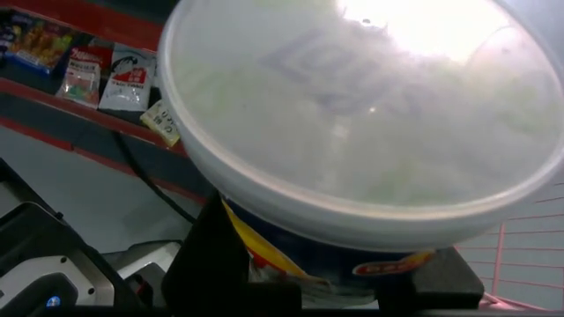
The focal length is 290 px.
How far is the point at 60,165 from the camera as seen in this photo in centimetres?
121.1

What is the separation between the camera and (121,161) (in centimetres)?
115.4

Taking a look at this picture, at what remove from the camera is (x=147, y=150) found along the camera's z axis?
1162 mm

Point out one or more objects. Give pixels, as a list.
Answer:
- white lid (370, 114)

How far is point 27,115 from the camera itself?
1219 mm

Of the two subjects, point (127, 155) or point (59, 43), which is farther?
point (127, 155)

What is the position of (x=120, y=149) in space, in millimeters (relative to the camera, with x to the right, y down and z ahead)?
(-651, -41, 1162)

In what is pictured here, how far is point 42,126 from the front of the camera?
120.2cm

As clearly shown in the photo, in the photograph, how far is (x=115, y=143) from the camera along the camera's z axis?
1174mm

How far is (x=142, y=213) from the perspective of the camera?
115.2 cm

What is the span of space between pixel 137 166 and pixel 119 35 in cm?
86.8

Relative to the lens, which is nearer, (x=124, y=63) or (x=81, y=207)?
(x=124, y=63)

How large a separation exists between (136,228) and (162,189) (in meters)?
0.177

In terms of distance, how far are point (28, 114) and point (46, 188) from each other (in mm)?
328

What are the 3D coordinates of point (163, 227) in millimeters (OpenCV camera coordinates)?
(-465, 268, 1135)

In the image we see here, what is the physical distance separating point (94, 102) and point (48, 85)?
0.513ft

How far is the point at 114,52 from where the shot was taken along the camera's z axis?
79.1 centimetres
